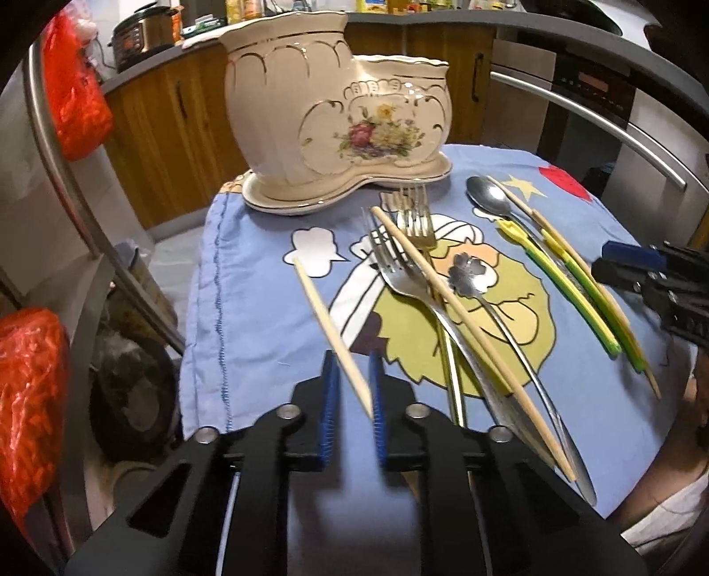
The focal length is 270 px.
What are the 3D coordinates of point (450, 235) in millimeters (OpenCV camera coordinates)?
(70, -42, 189)

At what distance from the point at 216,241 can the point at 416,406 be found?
174mm

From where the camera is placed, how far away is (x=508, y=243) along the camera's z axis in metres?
0.18

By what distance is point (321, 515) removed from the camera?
0.08 meters

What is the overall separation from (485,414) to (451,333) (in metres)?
0.04

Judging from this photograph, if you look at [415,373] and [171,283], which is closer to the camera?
[415,373]

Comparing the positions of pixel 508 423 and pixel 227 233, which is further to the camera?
pixel 227 233

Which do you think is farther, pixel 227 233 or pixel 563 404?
pixel 227 233

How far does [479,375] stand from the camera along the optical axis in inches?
4.63

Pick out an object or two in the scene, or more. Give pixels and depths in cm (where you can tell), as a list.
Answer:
- cream ceramic two-pot holder (337, 120): 14.4 cm
- steel rail (58, 168)
- blue cloth (266, 319): 14.5 cm
- wooden chopstick (326, 319): 14.7 cm
- small spoon (469, 274): 15.8 cm

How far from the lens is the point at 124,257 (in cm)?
53.8

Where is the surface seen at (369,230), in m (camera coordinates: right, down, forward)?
(0.010, -0.044, 0.190)

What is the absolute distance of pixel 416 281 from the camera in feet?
0.51

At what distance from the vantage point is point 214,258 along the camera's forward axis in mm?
171

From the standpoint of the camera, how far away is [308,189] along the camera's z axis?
0.18 meters

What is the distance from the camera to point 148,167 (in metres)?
0.75

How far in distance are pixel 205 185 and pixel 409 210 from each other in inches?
40.66
